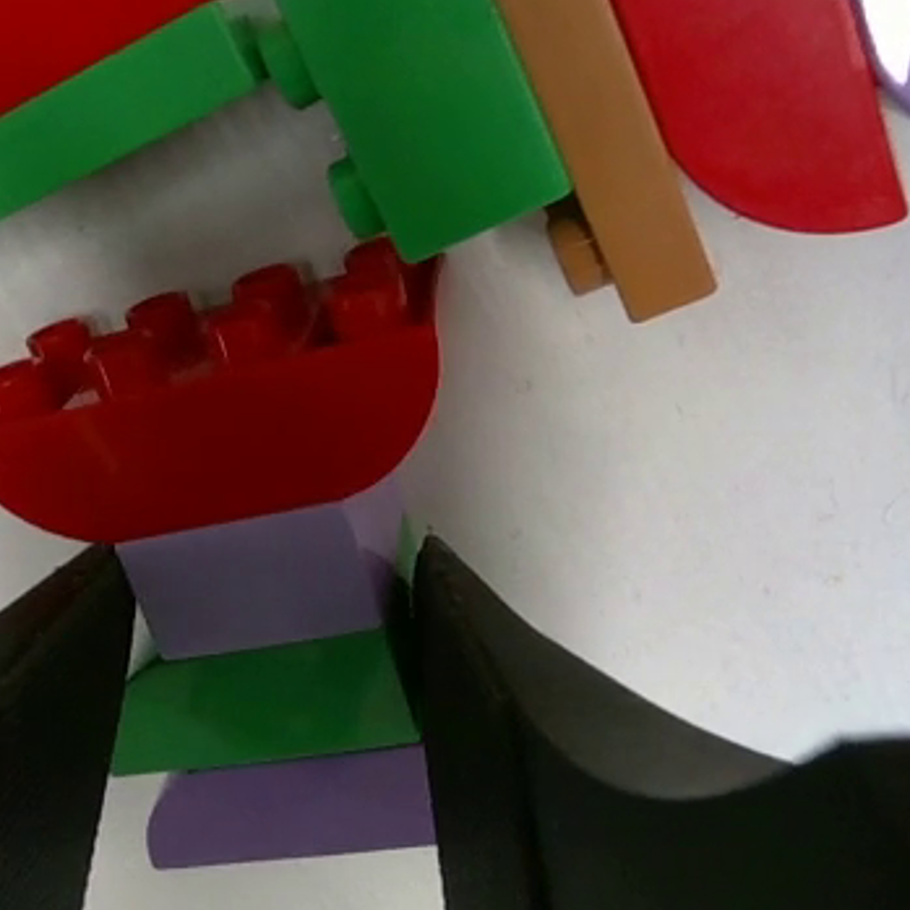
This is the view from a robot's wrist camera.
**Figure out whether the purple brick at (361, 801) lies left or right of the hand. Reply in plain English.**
Measured against the claw, the purple brick at (361, 801) lies right.

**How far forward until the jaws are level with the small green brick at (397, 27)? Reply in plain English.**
The approach-axis offset between the TCP and the small green brick at (397, 27) is 0.5 in.

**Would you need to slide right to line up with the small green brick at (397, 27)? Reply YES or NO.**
YES

